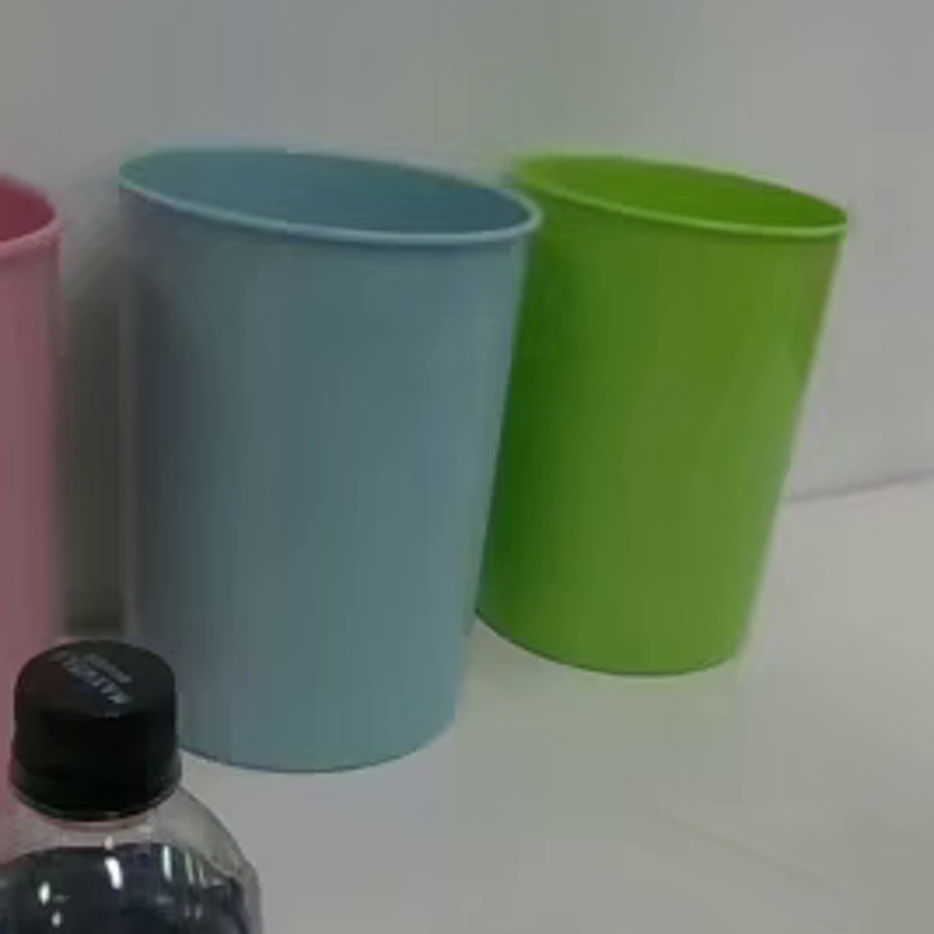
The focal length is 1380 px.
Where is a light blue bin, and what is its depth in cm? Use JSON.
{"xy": [313, 407], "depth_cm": 49.2}
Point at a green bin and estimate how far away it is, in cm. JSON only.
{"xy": [662, 358], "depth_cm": 60.3}
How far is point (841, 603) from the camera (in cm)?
78.8
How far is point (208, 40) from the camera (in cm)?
55.8
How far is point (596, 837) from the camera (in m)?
0.551
